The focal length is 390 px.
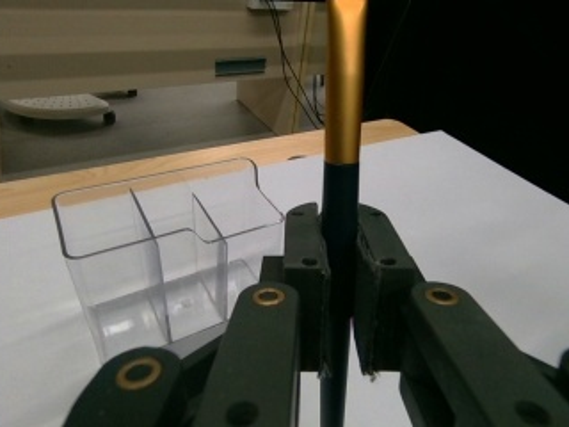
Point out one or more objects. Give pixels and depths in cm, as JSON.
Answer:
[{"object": "upright pen", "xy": [340, 189], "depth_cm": 8.6}]

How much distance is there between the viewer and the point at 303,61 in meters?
1.659

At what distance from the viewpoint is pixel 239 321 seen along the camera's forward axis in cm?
6.5

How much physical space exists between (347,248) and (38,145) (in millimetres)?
1829

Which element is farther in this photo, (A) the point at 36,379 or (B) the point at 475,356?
(A) the point at 36,379

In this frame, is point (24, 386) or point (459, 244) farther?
point (459, 244)

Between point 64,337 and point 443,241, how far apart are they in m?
0.343

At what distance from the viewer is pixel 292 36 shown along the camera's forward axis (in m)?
1.569

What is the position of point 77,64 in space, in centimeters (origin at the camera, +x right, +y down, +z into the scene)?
(-65.8, -47.2, 123.5)

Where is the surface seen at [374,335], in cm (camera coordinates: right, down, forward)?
(1.9, 2.5, 8.0)

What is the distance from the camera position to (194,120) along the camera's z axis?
192.1 centimetres

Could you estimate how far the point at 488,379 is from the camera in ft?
0.166

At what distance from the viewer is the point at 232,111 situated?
80.78 inches

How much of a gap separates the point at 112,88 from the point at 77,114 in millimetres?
444

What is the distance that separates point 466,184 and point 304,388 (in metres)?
0.361

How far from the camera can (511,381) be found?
0.050 metres

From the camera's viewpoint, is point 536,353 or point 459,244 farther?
point 459,244

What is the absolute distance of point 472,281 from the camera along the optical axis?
0.349 meters
